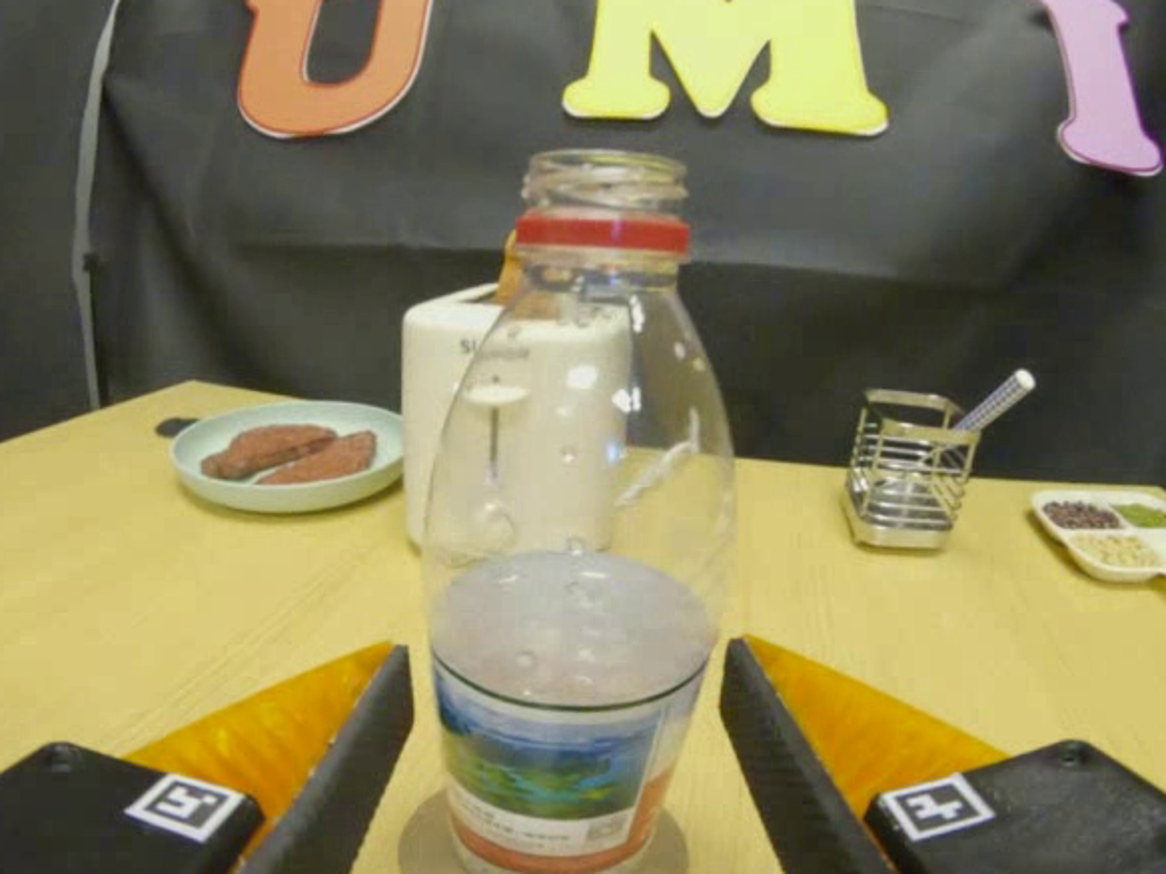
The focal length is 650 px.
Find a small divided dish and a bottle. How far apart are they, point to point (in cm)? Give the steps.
Small divided dish: pixel (1093, 519), depth ≈ 37.6 cm
Bottle: pixel (578, 505), depth ≈ 10.5 cm
Gap across the image ≈ 41.3 cm
Depth gap = 37.6 - 10.5 = 27.1 cm
Total distance = √(gap across the image² + depth gap²) = √(41.3² + 27.1²) = 49.4 cm
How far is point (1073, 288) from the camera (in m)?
0.529
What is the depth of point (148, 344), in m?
0.849
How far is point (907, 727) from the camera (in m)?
0.093
